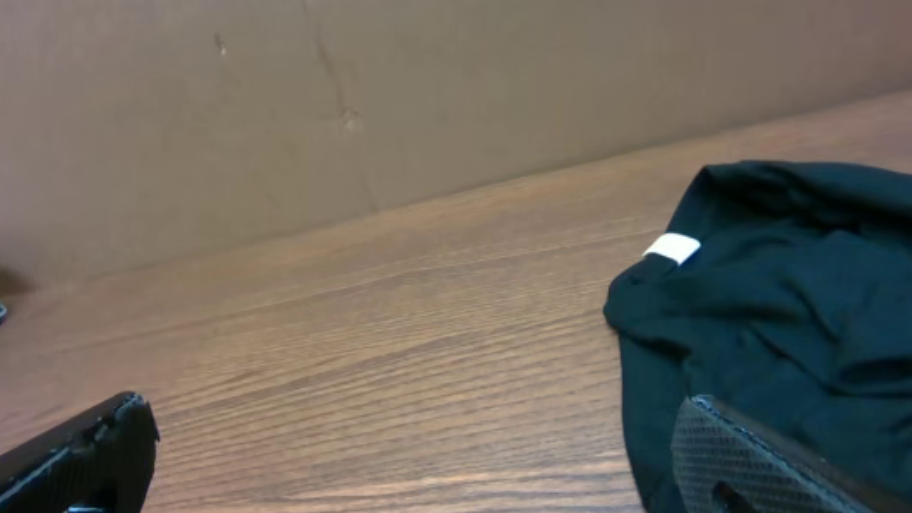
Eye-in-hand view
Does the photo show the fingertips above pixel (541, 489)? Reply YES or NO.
YES.

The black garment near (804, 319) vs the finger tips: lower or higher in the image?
In the image, the black garment near (804, 319) appears higher than the finger tips.

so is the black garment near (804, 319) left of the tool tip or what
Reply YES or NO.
NO

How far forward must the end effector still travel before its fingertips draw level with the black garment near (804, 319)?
0.171 m more.

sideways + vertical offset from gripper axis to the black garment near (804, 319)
You'd move 0.204 m to the right and 0.096 m down.

